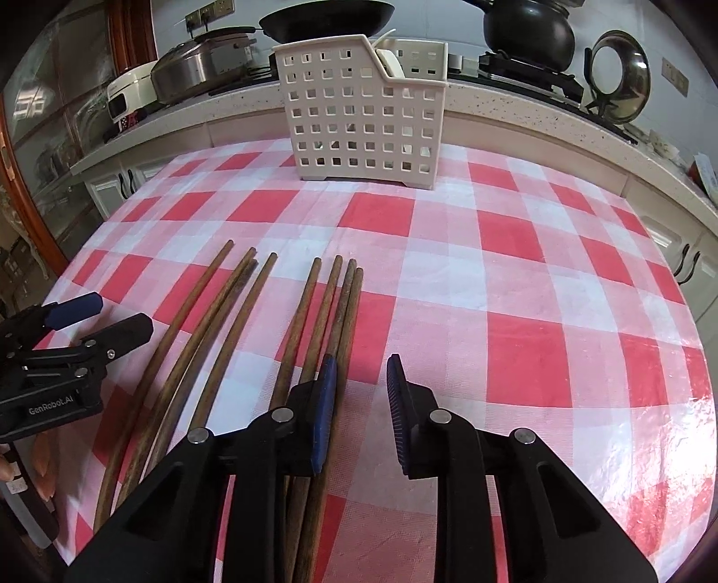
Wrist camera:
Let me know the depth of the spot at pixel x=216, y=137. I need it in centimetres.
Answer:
The spot at pixel x=216, y=137 sits about 39.4 cm away.
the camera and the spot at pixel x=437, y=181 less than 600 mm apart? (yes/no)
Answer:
yes
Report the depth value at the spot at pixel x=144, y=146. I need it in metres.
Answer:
I'd say 0.422 m.
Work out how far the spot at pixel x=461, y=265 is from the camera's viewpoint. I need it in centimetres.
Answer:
It's about 18.1 cm away.
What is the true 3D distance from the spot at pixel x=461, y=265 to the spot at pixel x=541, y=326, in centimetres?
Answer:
Somewhere around 6.9 cm.
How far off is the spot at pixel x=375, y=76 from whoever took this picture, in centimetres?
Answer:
17.0 cm.
